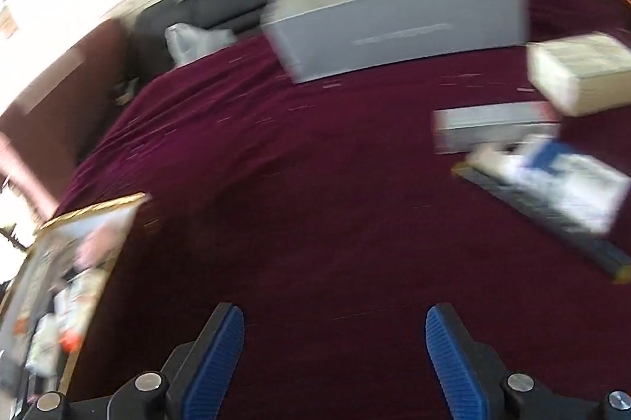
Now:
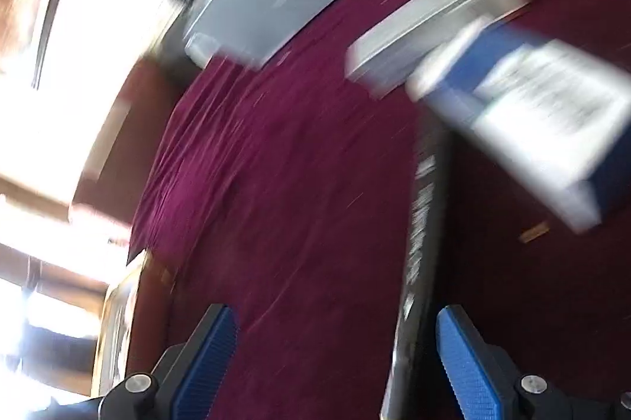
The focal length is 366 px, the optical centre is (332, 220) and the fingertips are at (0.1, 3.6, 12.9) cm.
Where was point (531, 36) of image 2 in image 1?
[576, 150]
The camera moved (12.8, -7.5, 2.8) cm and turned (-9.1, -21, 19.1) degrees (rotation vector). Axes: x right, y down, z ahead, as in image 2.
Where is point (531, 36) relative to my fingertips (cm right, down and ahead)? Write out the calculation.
Match in image 1: (576, 150)
Lens distortion: too large to triangulate
Estimated depth: about 13.2 cm
Right of the camera: about 9.0 cm
Down from the camera: about -8.3 cm
From the fingertips = (right, down, depth) - fingertips = (9.0, -8.3, 13.2) - (0.1, 3.6, 12.9) = (8.9, -11.9, 0.3) cm
Is that point where the fingertips would close? no
